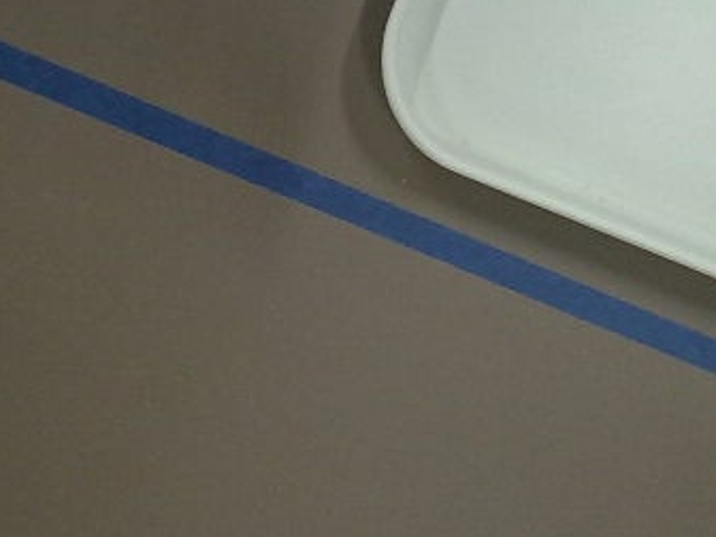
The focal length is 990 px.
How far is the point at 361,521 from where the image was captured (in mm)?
289

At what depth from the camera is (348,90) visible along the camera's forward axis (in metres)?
0.29

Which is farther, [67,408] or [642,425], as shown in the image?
[642,425]

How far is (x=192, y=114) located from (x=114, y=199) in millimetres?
34

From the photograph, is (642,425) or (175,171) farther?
(642,425)

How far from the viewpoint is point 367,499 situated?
0.949 feet

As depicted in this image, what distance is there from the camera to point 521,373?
299 millimetres

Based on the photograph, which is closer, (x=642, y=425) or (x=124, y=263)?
(x=124, y=263)

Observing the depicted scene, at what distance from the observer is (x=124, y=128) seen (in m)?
0.28

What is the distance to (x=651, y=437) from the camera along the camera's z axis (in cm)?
30.5

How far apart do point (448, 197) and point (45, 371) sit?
127 millimetres

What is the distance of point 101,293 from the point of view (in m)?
0.28

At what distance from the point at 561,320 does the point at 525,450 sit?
0.132ft

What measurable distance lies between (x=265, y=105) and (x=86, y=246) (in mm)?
66

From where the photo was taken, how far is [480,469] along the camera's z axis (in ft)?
0.97

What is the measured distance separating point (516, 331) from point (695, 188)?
0.230ft

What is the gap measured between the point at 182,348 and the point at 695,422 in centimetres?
15.7

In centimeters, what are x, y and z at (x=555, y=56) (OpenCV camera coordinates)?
(5.9, -6.3, 30.1)

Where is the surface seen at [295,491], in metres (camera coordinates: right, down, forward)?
(-0.018, 0.064, 0.286)

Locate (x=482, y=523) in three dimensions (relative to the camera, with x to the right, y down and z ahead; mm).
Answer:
(37, 75, 295)

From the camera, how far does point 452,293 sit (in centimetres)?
29.6
